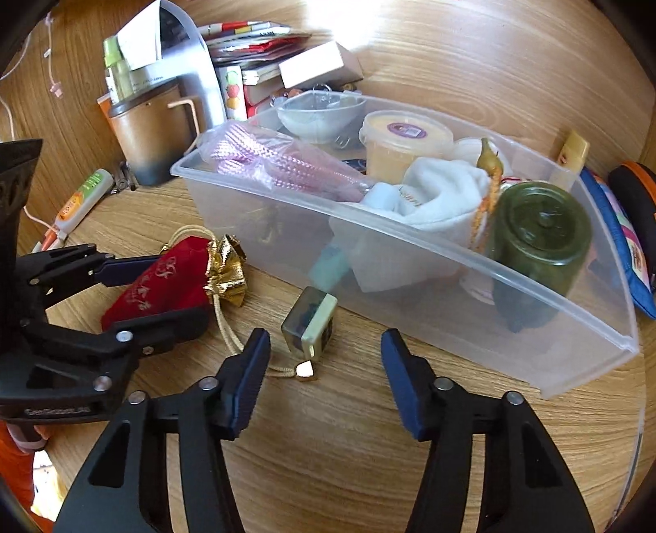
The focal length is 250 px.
[request] Depth to the point at (x=234, y=79), please. Reply in plain English.
[reply] Estimated at 19.8 centimetres.
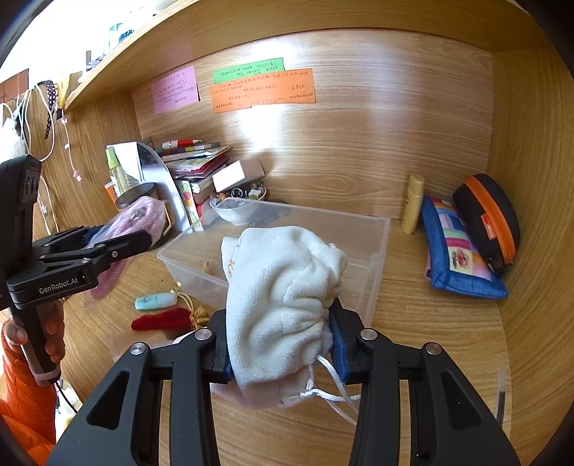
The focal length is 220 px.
[request] Depth to the point at (x=169, y=274), please. Reply in plain English.
[reply] Estimated at 33.2 centimetres.
